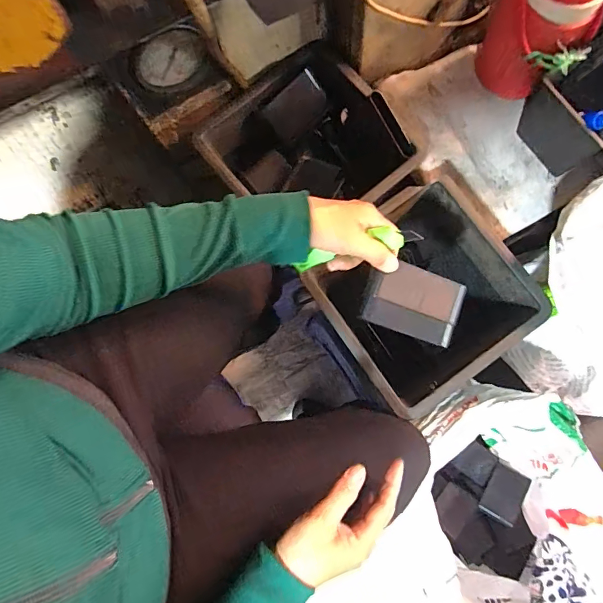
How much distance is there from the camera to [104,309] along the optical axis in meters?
0.410

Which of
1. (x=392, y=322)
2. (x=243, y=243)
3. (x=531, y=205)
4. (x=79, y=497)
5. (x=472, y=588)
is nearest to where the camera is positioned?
(x=79, y=497)

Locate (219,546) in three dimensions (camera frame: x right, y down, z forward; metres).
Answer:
(-0.082, 0.248, 0.441)

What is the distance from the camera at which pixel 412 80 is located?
2.225ft

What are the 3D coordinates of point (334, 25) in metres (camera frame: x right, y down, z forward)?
(0.049, -0.406, 0.597)

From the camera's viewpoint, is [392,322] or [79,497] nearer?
[79,497]

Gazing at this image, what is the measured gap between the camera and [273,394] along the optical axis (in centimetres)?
105.3

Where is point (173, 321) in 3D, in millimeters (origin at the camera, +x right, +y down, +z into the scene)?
(-159, 23, 536)

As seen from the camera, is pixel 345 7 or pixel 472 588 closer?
pixel 345 7

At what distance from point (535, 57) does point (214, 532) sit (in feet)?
2.332

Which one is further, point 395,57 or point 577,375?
point 577,375

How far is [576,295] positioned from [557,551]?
0.385 m

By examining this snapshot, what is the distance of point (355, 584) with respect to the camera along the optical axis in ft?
3.265

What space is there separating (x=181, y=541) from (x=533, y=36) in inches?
29.45

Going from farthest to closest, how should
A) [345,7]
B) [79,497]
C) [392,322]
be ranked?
[345,7], [392,322], [79,497]

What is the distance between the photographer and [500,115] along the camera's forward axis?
0.656 meters

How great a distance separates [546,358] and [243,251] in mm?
642

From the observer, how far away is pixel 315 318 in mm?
1049

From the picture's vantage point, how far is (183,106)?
24.84 inches

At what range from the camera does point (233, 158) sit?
691mm

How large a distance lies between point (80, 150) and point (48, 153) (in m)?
0.054

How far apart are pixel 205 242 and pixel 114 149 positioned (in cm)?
56.0

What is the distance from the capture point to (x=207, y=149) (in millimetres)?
629
